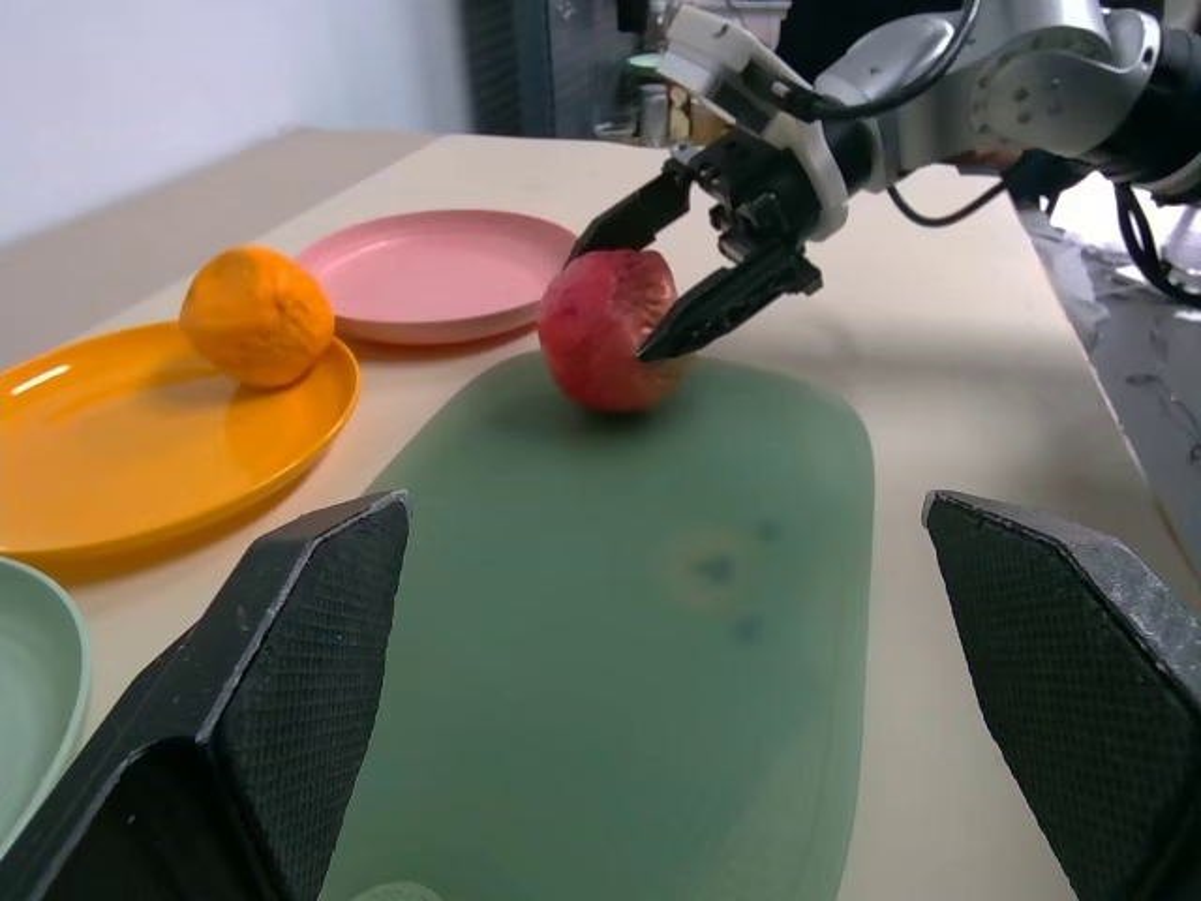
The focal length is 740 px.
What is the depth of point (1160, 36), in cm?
30.7
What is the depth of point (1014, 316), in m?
0.441
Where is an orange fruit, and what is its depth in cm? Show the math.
Pixel: (256, 314)
Endpoints: (218, 365), (298, 266)
Apparent size = sqrt((298 - 218)^2 + (365 - 266)^2) = 127 px
Real size: about 6.4 cm
Depth = focal length * real size / apparent size = 740 * 6.4 / 127 = 37.3 cm
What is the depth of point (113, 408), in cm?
38.3
